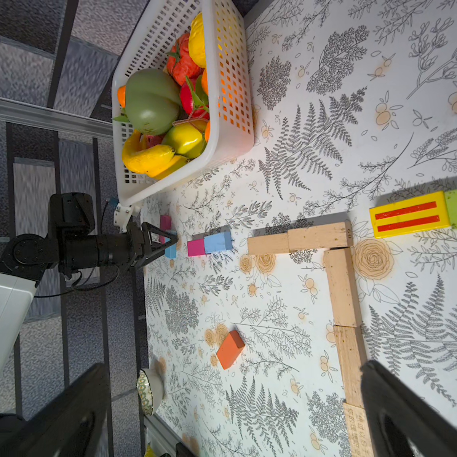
Prompt: Sideways adjustment for the yellow block near column 420, row 213? (Unit: millimeters) Roughly is fine.
Response: 158 right

Prompt: remaining end effector advance to the yellow block near column 420, row 213? (Unit: millimeters) Roughly is fine.
Response: 140

Prompt: how much do we shift the wrist sideways to center the fingers on the blue wooden block near column 217, row 243
(Unit: millimeters) Roughly is fine.
Response: 28 left

Prompt: Forward distance along the gripper's axis, fingertips to the blue wooden block near column 217, row 243? (Unit: millimeters) Roughly is fine.
Response: 317

Prompt: by how far is the yellow block near column 420, row 213 above or below the gripper axis in the wrist cam image
(Unit: millimeters) Roughly is fine.
Response: 3 up

